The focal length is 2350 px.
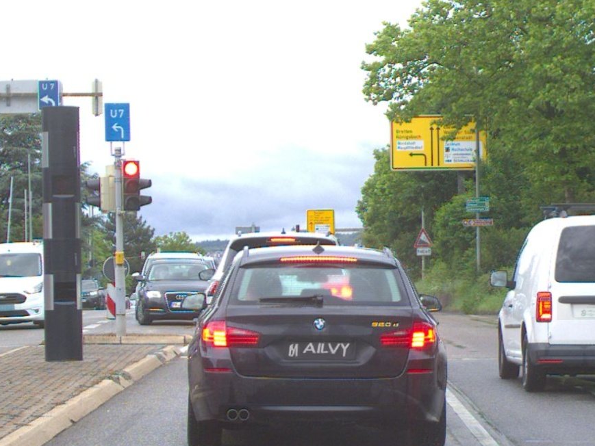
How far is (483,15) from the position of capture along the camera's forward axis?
70034 mm

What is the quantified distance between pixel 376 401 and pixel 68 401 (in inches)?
206

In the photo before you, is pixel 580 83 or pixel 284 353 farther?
pixel 580 83

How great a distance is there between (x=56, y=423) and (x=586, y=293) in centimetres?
720

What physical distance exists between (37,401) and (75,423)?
5.26ft

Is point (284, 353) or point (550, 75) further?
point (550, 75)

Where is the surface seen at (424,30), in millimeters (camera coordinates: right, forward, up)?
(4086, 75708, 6174)

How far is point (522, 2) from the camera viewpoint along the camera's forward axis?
2725 inches

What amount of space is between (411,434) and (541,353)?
25.7 ft

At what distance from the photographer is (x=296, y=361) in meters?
15.5

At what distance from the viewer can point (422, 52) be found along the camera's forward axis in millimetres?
72989

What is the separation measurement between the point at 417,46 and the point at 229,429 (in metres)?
56.8

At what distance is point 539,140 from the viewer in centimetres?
7128

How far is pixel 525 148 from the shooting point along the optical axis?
71.2m

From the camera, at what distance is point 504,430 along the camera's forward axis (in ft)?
61.2

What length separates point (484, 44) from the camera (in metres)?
73.6

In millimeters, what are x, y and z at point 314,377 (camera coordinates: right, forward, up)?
(115, 15716, -1032)

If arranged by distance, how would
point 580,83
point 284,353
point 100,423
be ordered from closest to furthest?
point 284,353 < point 100,423 < point 580,83

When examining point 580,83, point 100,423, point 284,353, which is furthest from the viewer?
point 580,83

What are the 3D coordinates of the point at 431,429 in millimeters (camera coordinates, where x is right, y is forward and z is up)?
(954, 16655, -1462)

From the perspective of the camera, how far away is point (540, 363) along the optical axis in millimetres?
24520

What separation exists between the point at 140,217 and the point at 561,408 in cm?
1732
